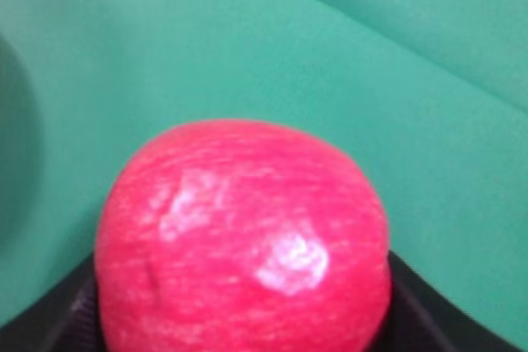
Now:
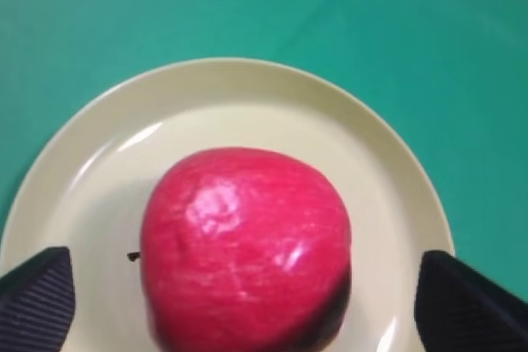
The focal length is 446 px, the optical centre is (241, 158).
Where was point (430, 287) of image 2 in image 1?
on the gripper
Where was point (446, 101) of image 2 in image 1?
out of view
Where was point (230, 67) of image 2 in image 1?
out of view
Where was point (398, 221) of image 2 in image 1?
out of view
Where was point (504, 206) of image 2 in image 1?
out of view
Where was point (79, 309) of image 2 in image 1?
on the gripper
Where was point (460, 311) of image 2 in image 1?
on the gripper
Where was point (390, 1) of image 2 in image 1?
out of view
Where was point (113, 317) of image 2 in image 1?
out of view
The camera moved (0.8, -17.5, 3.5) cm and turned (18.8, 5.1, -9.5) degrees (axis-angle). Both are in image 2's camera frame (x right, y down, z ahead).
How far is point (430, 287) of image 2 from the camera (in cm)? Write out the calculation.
Same point in image 1: it moves with the camera, so can't triangulate
Depth ≈ 10.3 cm
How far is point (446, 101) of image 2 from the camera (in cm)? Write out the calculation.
Same point in image 1: out of view, so can't triangulate
Depth ≈ 23.2 cm
